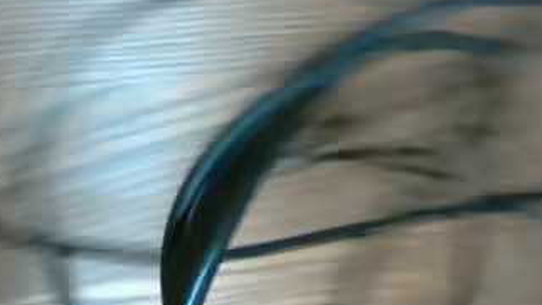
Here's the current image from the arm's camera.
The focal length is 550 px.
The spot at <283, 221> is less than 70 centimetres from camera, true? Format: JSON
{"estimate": true}
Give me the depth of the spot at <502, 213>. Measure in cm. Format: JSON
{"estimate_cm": 44.5}
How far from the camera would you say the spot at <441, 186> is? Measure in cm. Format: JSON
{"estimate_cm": 42.2}
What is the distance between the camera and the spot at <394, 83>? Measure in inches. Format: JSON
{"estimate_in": 15.8}
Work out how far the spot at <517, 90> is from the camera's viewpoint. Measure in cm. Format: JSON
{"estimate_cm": 44.5}
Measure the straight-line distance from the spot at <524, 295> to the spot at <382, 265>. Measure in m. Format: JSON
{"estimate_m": 0.132}
